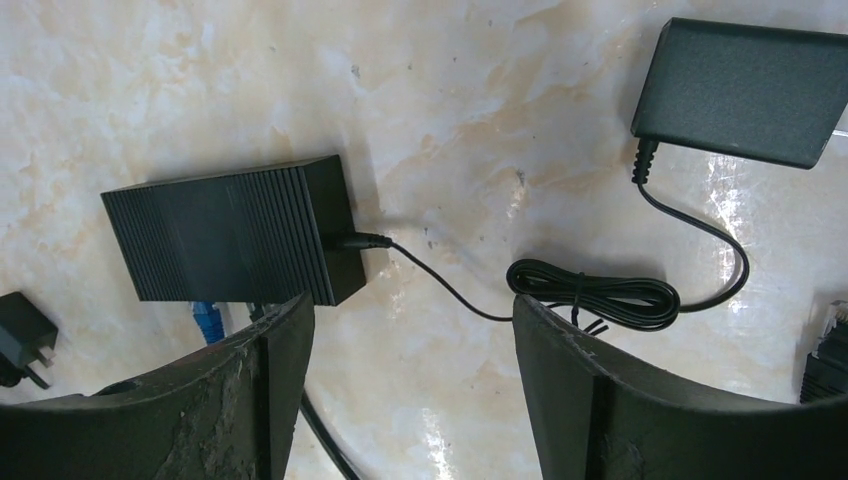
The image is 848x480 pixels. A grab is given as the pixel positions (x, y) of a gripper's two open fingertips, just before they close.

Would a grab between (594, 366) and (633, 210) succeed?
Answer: Yes

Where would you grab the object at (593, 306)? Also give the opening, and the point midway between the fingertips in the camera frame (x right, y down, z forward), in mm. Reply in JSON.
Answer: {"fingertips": [[594, 228], [602, 353]], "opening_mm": 56, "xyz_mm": [71, 21, 176]}

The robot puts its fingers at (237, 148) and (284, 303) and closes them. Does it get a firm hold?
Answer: Yes

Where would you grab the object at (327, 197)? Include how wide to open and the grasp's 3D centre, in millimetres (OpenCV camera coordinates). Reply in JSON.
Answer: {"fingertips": [[233, 147], [275, 303]], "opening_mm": 86, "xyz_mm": [-89, -7, 228]}

